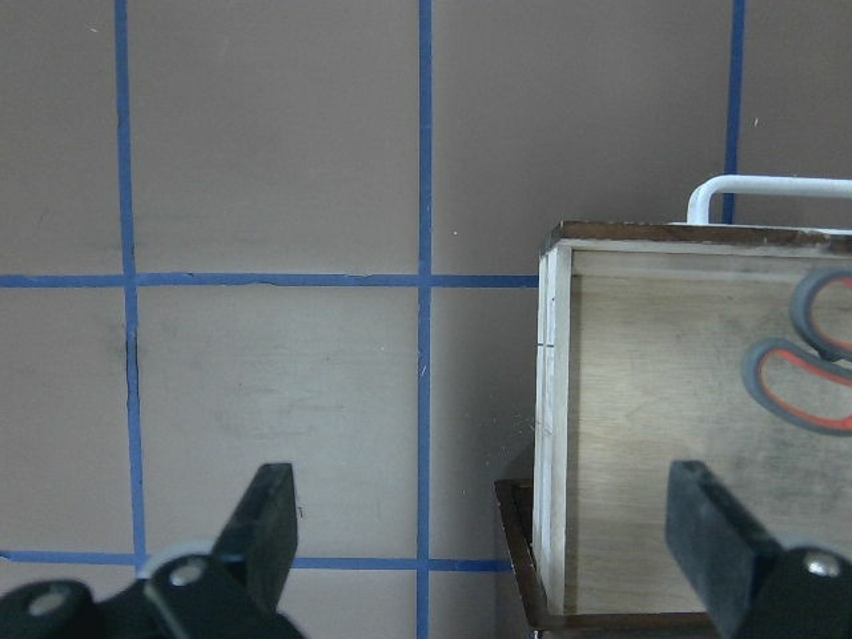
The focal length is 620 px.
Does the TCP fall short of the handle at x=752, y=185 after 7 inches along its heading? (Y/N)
Y
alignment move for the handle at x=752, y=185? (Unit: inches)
right by 7, up by 3
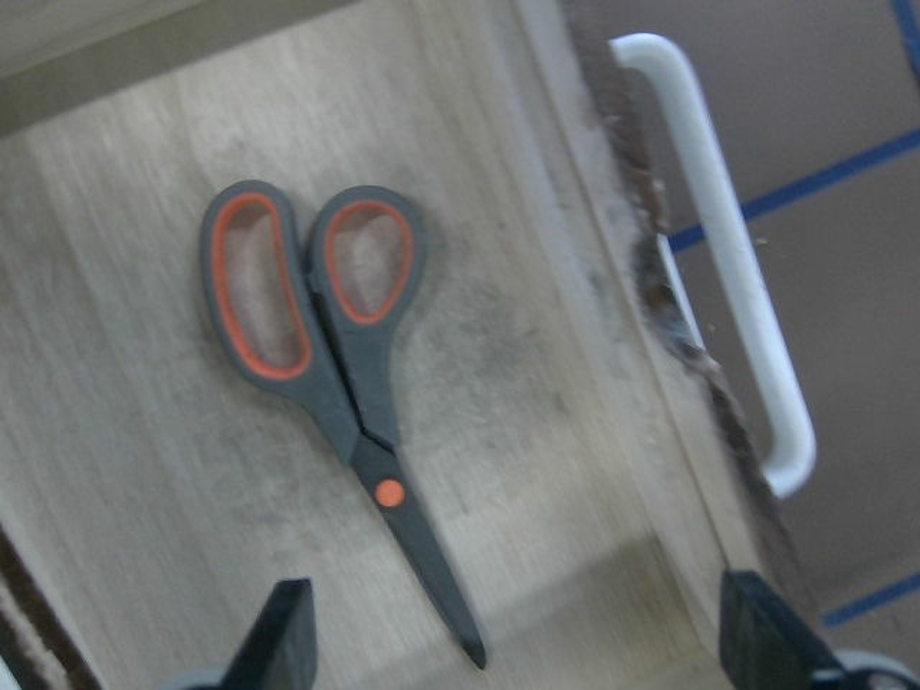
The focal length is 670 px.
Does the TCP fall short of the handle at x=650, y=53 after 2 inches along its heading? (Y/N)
Y
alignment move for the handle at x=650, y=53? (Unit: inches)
right by 2, up by 6
